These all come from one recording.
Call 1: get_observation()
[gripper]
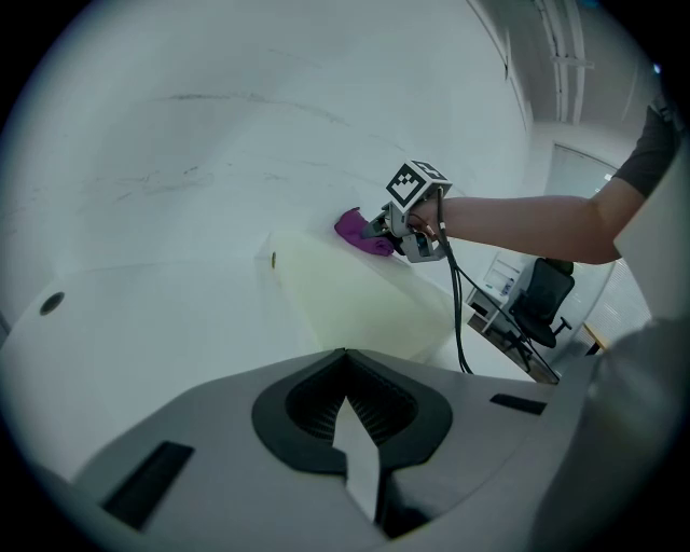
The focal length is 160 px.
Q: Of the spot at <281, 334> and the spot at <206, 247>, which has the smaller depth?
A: The spot at <281, 334>.
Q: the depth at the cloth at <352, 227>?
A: Around 14.4 inches.
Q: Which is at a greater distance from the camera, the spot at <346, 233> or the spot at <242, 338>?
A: The spot at <346, 233>.
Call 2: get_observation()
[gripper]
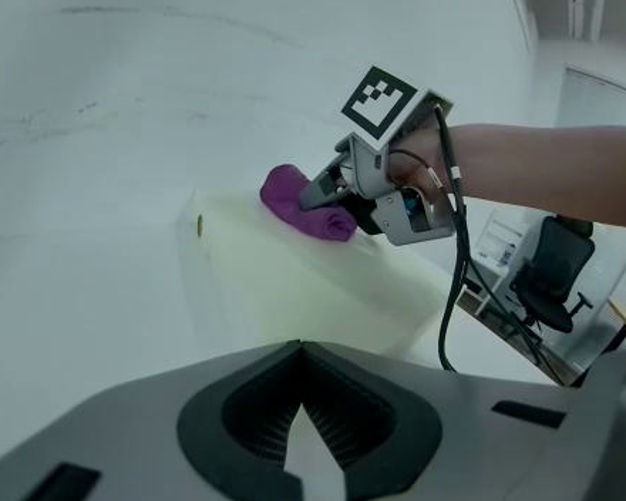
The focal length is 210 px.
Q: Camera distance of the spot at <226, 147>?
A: Around 11.8 inches.
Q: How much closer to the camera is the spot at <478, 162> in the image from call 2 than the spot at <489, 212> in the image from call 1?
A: 1.2 inches.
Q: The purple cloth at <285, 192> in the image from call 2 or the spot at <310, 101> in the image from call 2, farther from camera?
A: The spot at <310, 101> in the image from call 2.
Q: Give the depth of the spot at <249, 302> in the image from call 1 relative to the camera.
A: Around 8.8 inches.
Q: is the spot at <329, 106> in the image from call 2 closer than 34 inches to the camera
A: Yes.
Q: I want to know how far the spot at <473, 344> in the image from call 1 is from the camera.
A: Around 9.4 inches.
